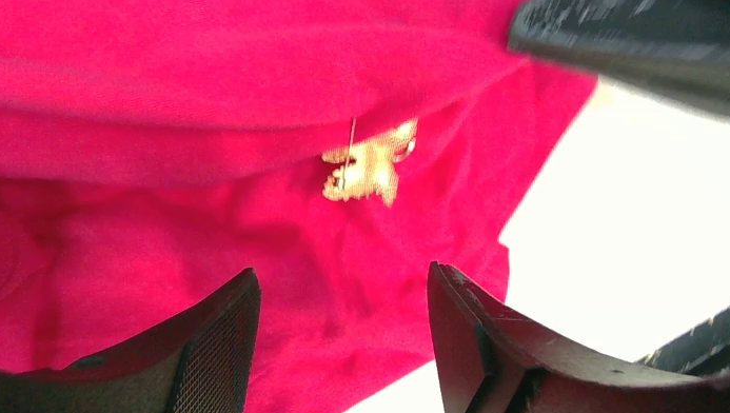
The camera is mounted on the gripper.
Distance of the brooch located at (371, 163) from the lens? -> 0.182 meters
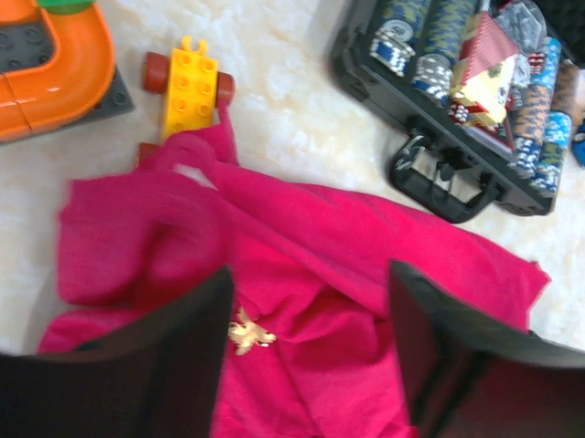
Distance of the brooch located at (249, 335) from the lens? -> 0.314 meters
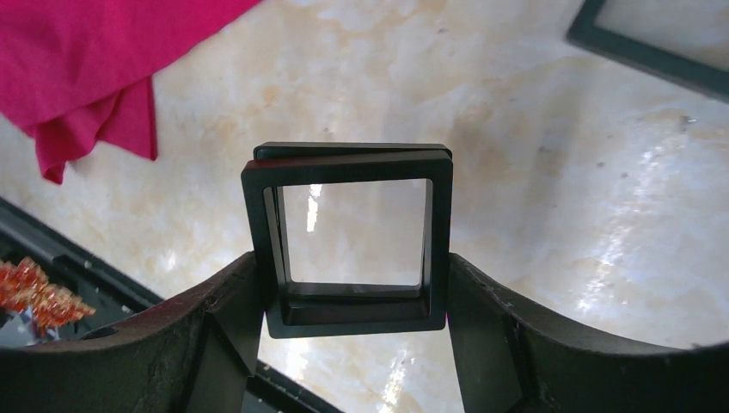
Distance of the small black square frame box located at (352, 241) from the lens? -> 0.231 meters
